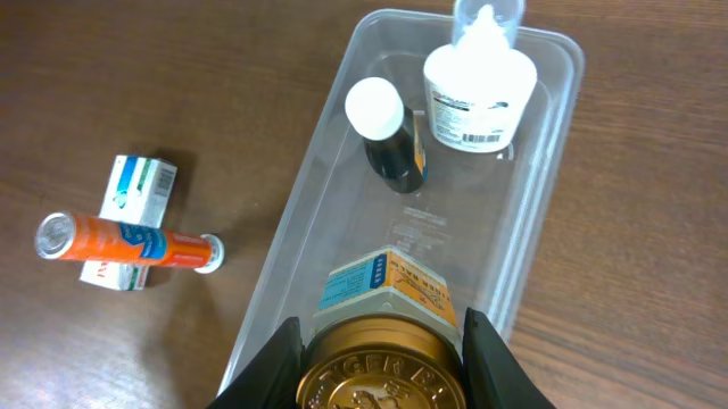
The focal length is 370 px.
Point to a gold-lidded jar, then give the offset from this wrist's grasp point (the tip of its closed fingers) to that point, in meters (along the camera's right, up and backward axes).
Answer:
(381,375), offset (0.004, -0.001, 0.019)

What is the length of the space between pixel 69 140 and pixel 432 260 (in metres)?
0.420

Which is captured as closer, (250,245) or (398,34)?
(398,34)

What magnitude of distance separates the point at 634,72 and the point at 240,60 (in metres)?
0.350

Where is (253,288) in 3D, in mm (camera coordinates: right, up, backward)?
(-94, -74, -320)

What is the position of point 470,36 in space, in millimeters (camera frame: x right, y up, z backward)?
(53, 80, -177)

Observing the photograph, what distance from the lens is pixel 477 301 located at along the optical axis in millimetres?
275

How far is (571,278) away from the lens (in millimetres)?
263

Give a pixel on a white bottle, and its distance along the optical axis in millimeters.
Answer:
(478, 80), 204 millimeters

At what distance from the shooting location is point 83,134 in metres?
0.409

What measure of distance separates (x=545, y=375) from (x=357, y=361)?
237 millimetres

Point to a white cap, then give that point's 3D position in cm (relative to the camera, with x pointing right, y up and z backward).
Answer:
(374, 107), at (0.8, 5.2, -20.1)

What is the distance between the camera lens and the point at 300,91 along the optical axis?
351 millimetres

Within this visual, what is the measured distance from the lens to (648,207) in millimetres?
260

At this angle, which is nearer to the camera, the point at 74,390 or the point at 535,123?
the point at 535,123

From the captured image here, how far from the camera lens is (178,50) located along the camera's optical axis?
0.401 metres

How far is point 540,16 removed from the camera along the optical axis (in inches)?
12.17

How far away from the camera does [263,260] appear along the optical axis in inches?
12.75

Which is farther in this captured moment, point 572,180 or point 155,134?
point 155,134

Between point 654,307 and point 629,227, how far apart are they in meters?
0.055
